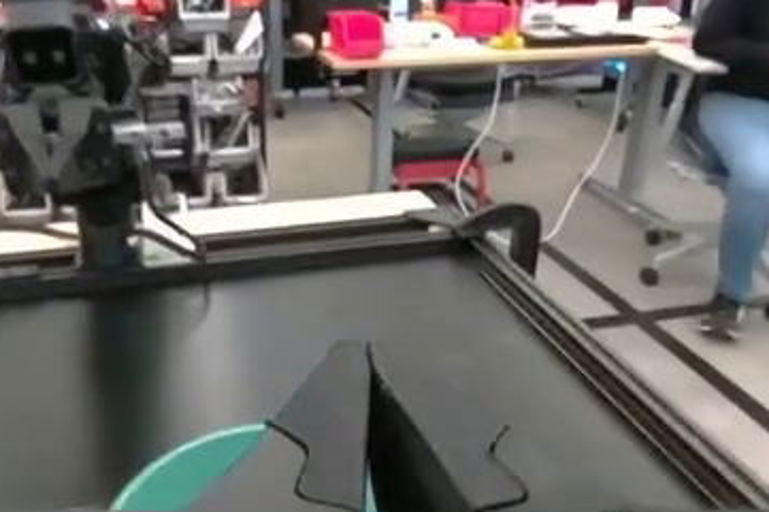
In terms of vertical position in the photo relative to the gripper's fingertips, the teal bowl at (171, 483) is further down.
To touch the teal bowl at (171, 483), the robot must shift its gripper 72 mm left, 174 mm down and 184 mm forward.
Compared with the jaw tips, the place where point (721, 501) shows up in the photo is lower.
